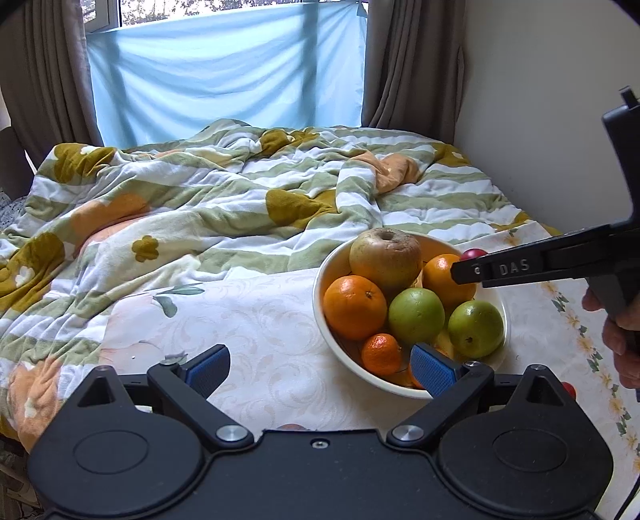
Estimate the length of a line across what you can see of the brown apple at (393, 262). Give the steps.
Real size ~ 6.7 cm
Edges: (357, 236), (415, 278)
Apparent size = sqrt((415 - 357)**2 + (278 - 236)**2) = 72 px
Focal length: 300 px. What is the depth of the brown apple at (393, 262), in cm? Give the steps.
Depth = focal length * real size / apparent size = 300 * 6.7 / 72 = 27.9 cm
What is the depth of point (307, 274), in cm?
34.0
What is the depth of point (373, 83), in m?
1.114
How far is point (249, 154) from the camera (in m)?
0.924
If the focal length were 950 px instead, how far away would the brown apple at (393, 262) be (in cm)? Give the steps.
Depth = focal length * real size / apparent size = 950 * 6.7 / 72 = 88.4 cm
